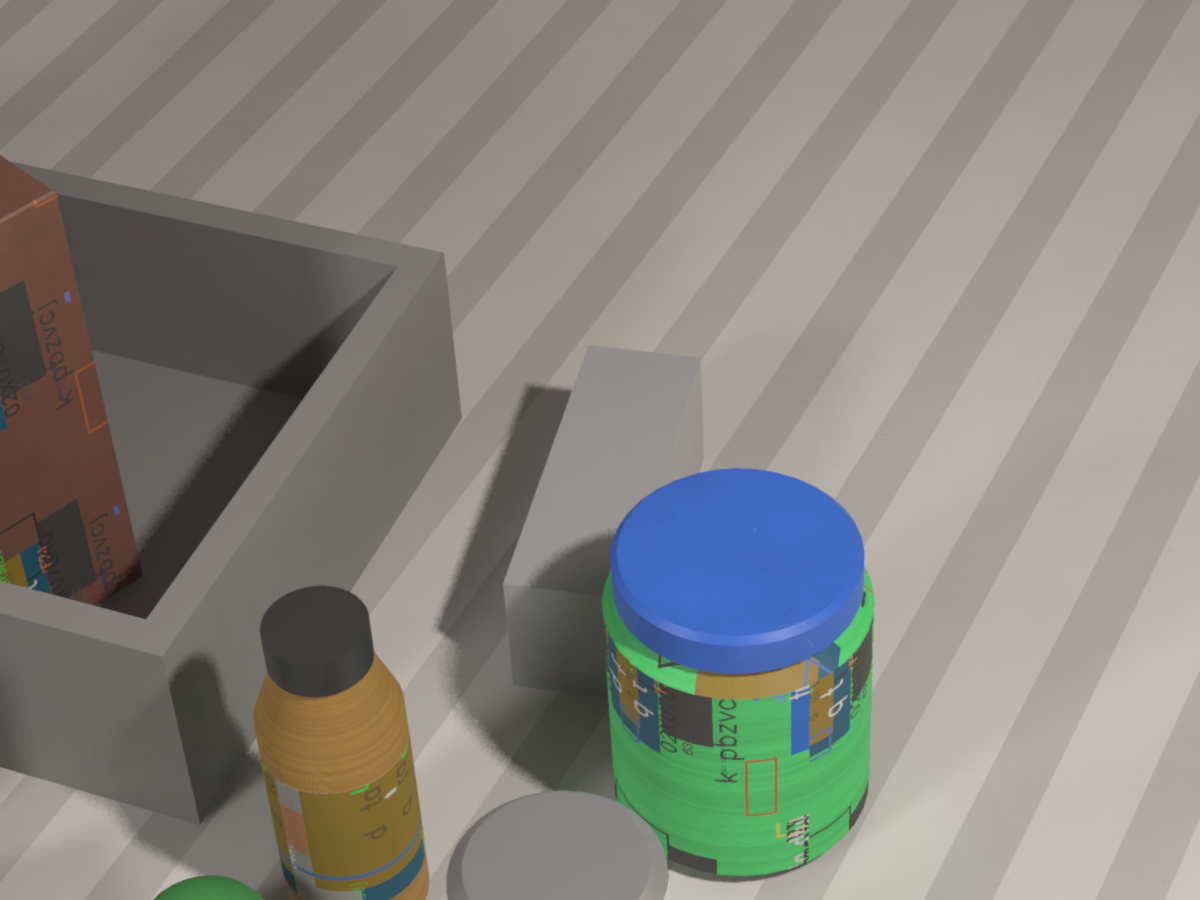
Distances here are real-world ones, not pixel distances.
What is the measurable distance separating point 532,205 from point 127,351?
172mm

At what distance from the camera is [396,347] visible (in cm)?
89.4

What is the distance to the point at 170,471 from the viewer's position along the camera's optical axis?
0.947m

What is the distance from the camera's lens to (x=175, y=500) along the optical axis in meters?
0.936

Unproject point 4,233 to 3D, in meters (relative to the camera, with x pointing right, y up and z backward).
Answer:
(-0.175, 0.064, -0.794)

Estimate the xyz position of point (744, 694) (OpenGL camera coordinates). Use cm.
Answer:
(4.0, -6.8, -74.6)

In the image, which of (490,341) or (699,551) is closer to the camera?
(699,551)

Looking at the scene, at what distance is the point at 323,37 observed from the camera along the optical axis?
1155mm

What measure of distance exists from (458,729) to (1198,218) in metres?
0.372

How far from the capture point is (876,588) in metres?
0.892

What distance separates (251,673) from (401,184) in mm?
292

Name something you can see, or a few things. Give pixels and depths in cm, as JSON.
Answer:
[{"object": "jar", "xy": [740, 669], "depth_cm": 74.3}]

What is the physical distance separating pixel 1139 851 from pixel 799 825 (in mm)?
105

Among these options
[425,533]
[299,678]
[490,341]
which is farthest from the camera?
[490,341]

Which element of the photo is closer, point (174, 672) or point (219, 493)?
point (174, 672)

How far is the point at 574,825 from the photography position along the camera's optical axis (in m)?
0.649

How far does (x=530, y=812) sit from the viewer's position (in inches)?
25.68

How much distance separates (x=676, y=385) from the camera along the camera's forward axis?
0.903 m
